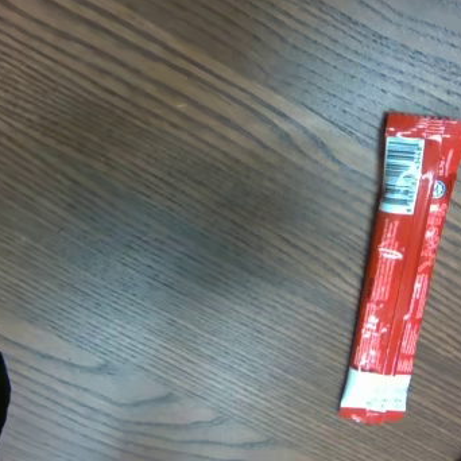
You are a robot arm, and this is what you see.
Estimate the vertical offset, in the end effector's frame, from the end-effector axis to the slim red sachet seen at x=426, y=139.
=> 0.8 inches up
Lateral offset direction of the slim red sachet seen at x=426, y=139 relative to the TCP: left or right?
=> right
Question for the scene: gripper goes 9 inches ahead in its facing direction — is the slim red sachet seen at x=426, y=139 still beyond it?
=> no
